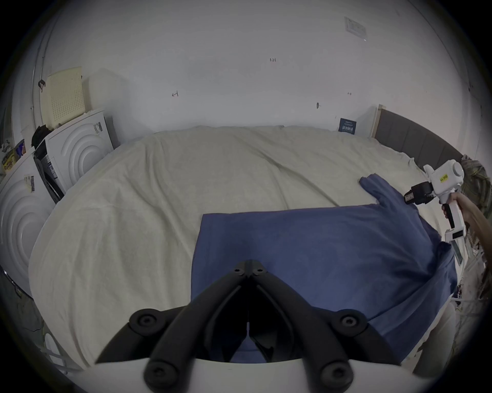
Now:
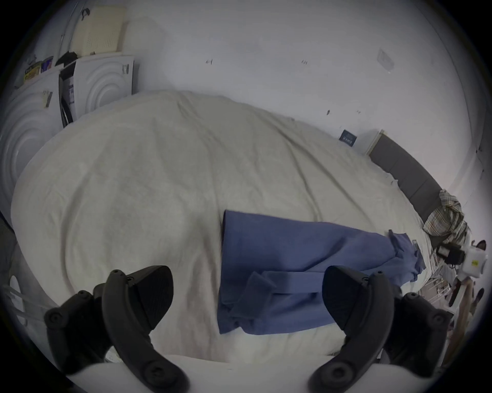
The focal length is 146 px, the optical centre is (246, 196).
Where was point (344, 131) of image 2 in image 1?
[341, 120]
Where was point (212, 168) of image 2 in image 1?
[170, 263]
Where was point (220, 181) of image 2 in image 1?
[179, 283]
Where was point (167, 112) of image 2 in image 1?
[133, 175]
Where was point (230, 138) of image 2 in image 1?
[196, 196]
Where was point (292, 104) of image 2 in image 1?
[276, 110]
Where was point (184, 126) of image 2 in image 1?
[146, 194]
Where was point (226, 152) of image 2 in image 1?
[188, 227]
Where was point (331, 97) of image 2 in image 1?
[315, 88]
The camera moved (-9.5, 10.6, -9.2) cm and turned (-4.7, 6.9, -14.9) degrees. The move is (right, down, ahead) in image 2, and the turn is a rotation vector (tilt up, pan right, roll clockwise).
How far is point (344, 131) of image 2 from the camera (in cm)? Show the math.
Same point in image 1: (341, 120)
Lens distortion: too large to triangulate
Estimated depth ≈ 101.5 cm
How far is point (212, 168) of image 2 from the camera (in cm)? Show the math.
Same point in image 1: (170, 263)
Lens distortion: too large to triangulate
Estimated depth ≈ 27.2 cm
